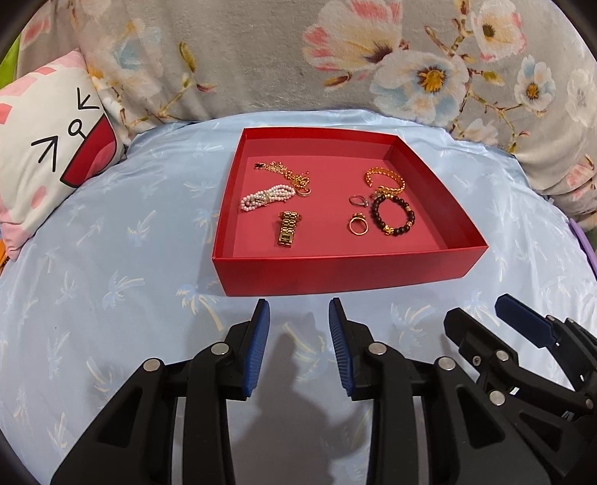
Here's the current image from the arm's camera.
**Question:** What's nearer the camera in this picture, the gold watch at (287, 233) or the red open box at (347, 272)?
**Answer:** That's the red open box.

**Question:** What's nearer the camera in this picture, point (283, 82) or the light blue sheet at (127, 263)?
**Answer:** That's the light blue sheet at (127, 263).

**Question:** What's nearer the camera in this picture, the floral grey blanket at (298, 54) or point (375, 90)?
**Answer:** That's the floral grey blanket at (298, 54).

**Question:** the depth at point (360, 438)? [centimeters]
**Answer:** 10.8 cm, roughly.

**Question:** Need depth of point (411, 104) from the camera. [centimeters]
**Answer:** The depth is 39.3 cm.

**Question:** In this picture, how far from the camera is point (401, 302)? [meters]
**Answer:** Roughly 0.185 m.

